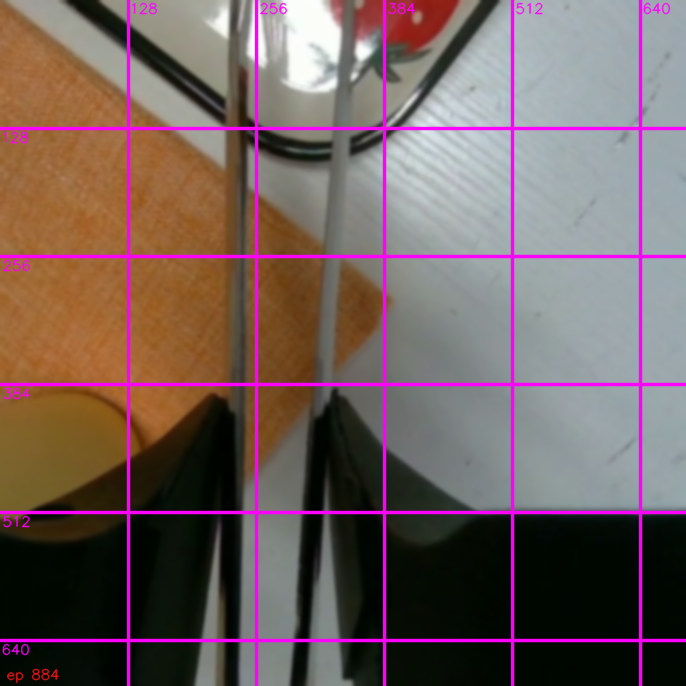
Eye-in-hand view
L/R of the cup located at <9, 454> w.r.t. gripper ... Left.
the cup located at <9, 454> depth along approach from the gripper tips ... 5 mm.
